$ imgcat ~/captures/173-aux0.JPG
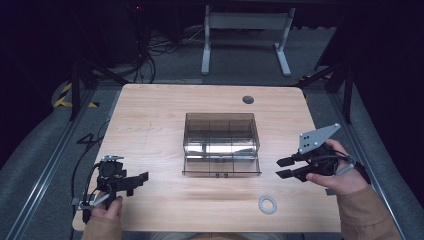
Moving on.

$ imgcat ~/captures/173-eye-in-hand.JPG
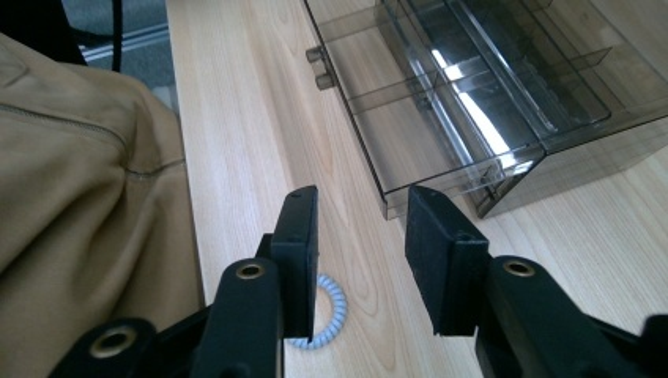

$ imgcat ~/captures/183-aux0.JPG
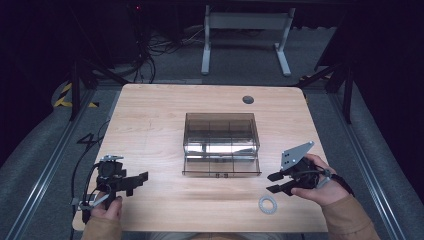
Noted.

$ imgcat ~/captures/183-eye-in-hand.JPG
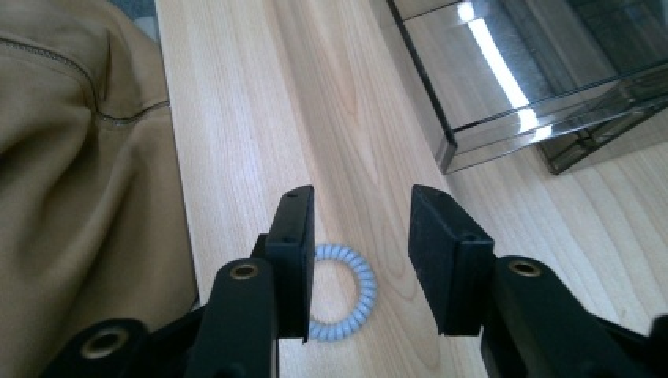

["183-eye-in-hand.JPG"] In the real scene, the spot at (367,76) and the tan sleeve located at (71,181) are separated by 0.205 m, point to point.
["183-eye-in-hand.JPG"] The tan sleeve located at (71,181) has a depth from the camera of 0.217 m.
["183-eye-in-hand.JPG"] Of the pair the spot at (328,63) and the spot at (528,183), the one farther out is the spot at (328,63).
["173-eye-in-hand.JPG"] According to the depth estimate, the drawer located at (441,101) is 0.313 m from the camera.
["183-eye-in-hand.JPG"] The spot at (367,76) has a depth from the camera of 0.235 m.
